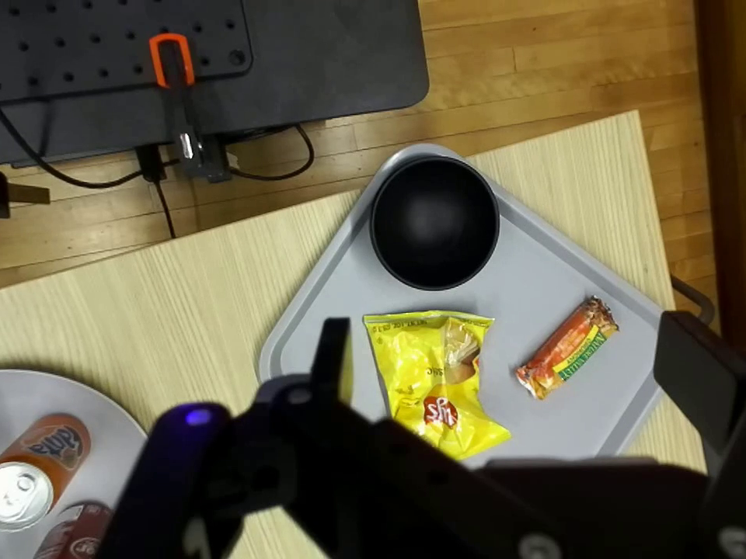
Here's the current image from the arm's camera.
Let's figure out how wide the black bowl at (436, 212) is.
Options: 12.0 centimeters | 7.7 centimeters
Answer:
12.0 centimeters
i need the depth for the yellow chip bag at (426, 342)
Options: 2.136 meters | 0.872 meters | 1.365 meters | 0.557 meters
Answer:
0.557 meters
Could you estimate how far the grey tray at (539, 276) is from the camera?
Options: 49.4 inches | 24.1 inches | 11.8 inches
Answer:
24.1 inches
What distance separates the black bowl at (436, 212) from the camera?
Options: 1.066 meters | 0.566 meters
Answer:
0.566 meters
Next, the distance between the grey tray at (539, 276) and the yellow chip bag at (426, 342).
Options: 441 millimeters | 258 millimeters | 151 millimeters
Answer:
151 millimeters
